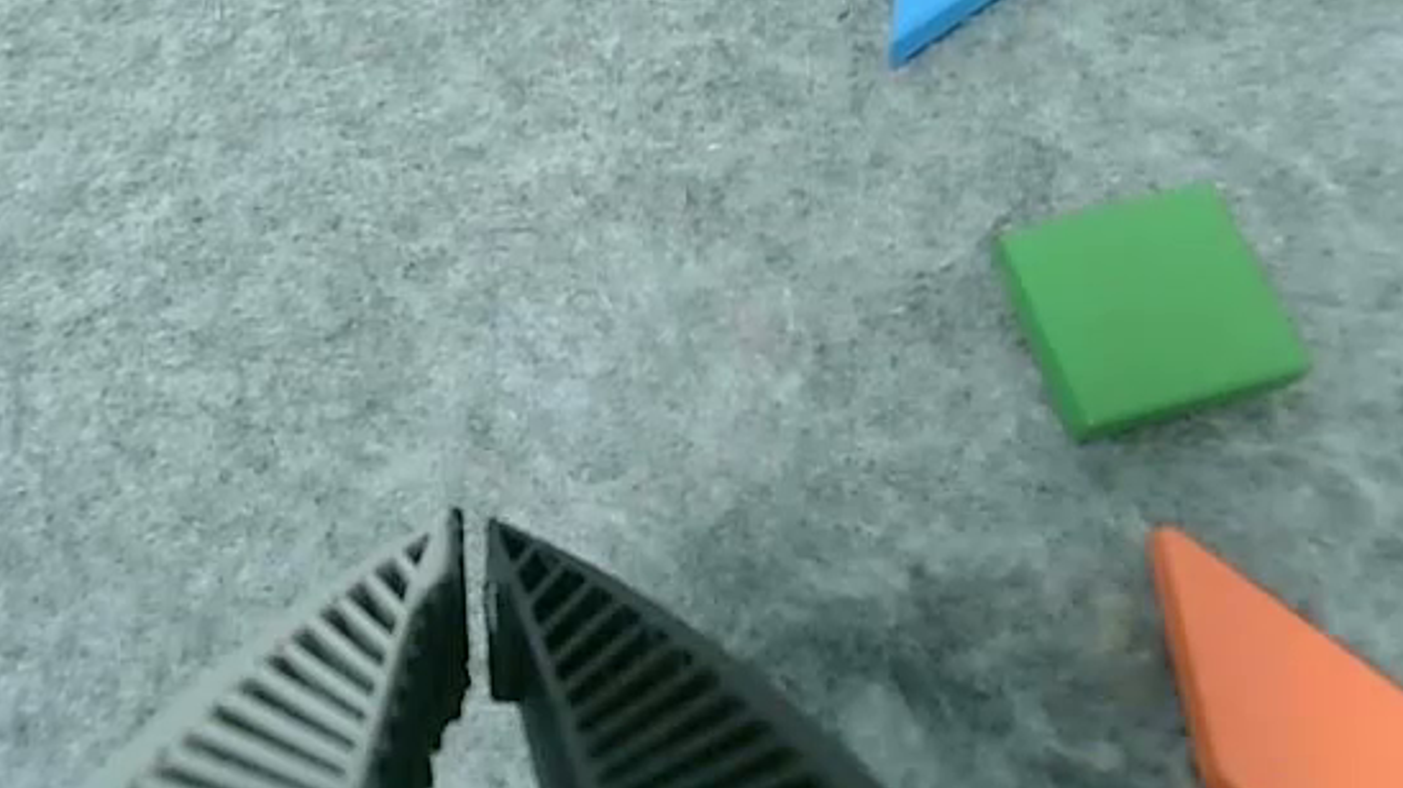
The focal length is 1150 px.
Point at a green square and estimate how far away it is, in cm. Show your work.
Location: (1153, 305)
Edge pixels: (1119, 200), (1183, 410)
Size in pixels = √((1183 − 1119)² + (410 − 200)²) = 220 px
Real size ≈ 3.7 cm
Depth = focal length × real size / size in pixels = 1150 × 3.7 / 220 = 19.3 cm
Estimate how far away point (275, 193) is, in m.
0.243
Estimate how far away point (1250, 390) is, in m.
0.178
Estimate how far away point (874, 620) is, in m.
0.175
